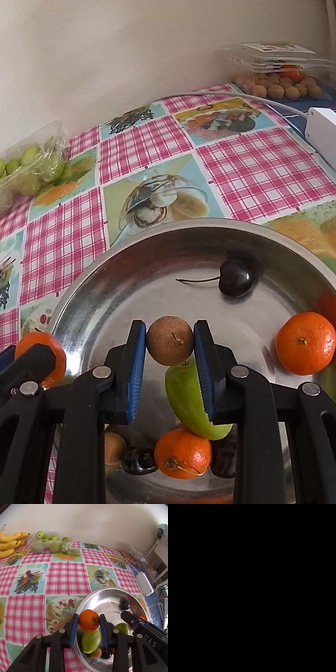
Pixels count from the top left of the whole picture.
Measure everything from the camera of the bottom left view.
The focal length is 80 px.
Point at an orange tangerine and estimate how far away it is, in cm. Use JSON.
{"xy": [89, 620], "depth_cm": 11.7}
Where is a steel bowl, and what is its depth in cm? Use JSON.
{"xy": [99, 596], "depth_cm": 20.3}
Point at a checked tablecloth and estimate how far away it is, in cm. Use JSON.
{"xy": [67, 576], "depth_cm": 22.7}
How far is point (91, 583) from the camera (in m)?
0.240
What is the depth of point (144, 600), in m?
0.283
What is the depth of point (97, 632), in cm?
14.6
